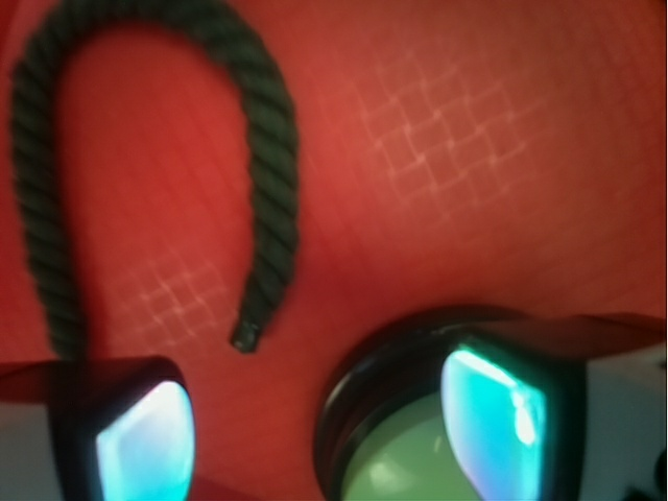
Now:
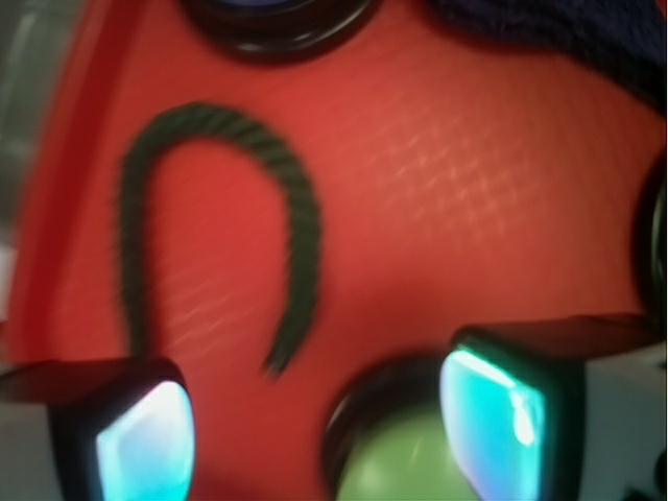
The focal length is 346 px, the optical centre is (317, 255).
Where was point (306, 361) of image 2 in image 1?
[290, 328]
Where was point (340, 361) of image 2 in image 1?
[337, 324]
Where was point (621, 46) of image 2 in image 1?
out of view
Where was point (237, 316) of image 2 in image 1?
[191, 273]
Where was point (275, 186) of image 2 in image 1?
[228, 81]
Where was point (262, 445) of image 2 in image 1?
[240, 441]
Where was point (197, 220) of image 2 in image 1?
[125, 142]
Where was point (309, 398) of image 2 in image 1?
[297, 376]
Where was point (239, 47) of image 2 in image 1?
out of view
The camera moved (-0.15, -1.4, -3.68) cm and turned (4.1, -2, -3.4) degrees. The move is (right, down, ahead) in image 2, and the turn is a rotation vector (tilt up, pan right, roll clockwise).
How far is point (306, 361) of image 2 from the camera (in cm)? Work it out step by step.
In image 1: (290, 328)
Lens distortion: small
Corrected for the turn = (290, 328) rotated by (-4.1, 2, 3.4) degrees = (297, 353)
Shift in x = 297 - 306 = -9 px, too small to triangulate
Depth by eye ~ 13.2 cm
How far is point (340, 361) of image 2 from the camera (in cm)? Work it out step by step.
In image 1: (337, 324)
Lens distortion: small
Corrected for the turn = (337, 324) rotated by (-4.1, 2, 3.4) degrees = (345, 352)
Shift in y = 352 - 361 = -9 px, too small to triangulate
Depth by eye ~ 13.0 cm
